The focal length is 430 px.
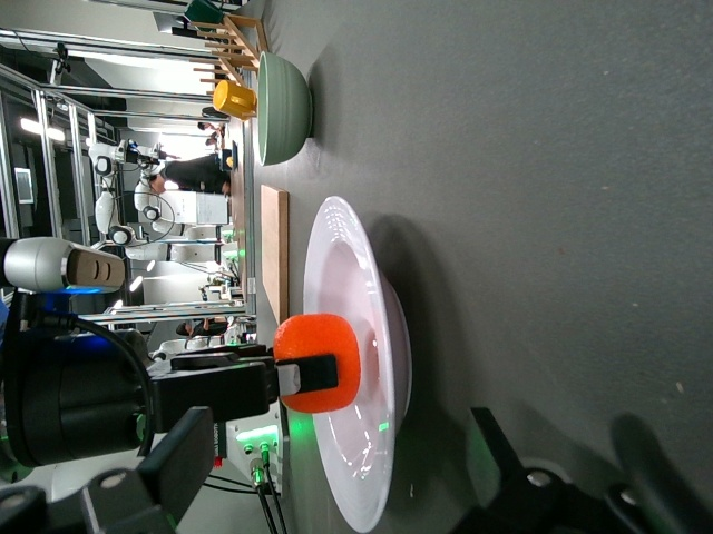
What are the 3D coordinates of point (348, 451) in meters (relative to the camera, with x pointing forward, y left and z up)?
(0.311, 0.009, -0.132)

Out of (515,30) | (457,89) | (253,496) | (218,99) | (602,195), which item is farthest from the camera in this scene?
(218,99)

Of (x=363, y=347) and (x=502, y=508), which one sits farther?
(x=363, y=347)

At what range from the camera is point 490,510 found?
0.286 feet

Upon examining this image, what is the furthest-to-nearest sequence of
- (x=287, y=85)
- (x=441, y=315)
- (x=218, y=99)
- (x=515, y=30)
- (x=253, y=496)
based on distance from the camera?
(x=218, y=99) > (x=253, y=496) > (x=287, y=85) > (x=441, y=315) > (x=515, y=30)

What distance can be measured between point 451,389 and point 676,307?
5.02 inches

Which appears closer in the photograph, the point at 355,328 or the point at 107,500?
the point at 107,500

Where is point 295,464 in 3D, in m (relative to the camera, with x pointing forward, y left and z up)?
(0.726, 0.109, -0.332)

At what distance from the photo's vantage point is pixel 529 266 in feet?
0.53

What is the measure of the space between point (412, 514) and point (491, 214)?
200 mm

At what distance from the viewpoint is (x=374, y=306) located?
0.21m

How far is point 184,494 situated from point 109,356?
0.15 metres

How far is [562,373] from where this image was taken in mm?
146

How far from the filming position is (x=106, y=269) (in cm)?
26.2

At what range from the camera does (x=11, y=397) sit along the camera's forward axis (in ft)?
0.74

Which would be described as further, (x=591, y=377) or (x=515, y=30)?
(x=515, y=30)

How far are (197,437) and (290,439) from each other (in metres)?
0.71

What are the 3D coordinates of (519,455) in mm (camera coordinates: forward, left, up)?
(169, -63, -74)

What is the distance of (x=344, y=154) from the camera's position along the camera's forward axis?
390 millimetres

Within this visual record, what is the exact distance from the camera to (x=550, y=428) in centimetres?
15.2

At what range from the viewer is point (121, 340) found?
0.24m

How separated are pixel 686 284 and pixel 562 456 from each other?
0.08m

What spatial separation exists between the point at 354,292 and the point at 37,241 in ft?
0.68
